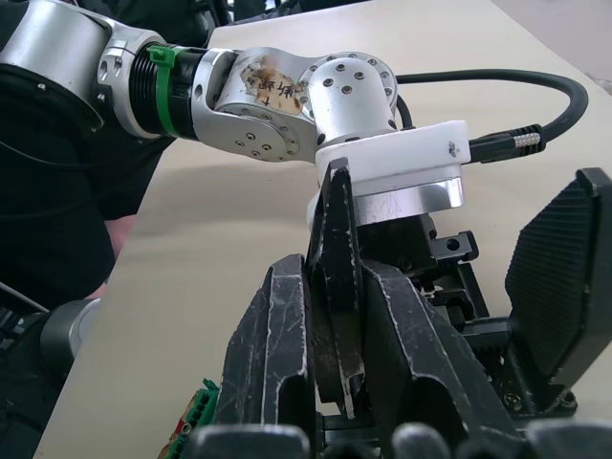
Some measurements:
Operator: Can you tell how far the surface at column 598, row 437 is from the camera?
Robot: 4.7 cm.
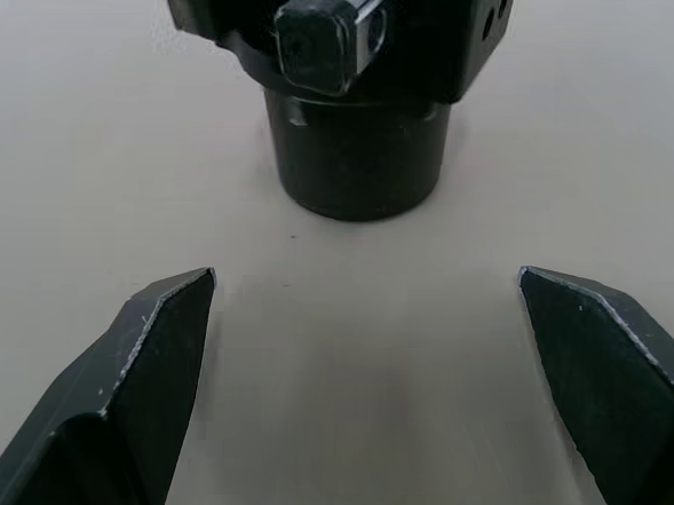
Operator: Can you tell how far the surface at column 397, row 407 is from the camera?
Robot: 9.5 cm.
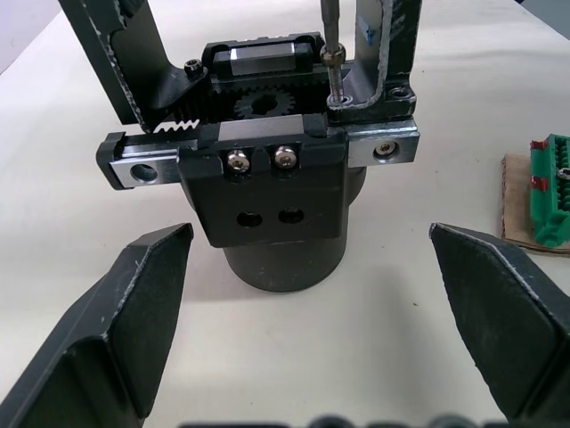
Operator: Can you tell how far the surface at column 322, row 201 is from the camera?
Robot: 8.2 cm.
